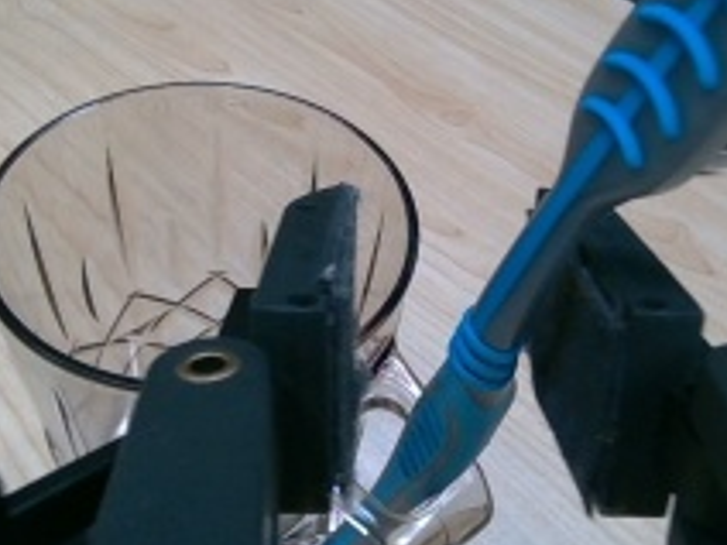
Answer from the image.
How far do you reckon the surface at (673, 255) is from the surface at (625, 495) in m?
0.229m
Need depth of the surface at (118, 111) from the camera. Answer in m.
0.154m
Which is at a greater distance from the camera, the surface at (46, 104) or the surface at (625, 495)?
the surface at (46, 104)
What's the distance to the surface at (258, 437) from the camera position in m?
0.064m
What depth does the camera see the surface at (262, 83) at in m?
0.329m
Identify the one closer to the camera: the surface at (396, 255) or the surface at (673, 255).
the surface at (396, 255)
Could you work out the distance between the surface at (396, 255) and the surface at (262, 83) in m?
0.218m
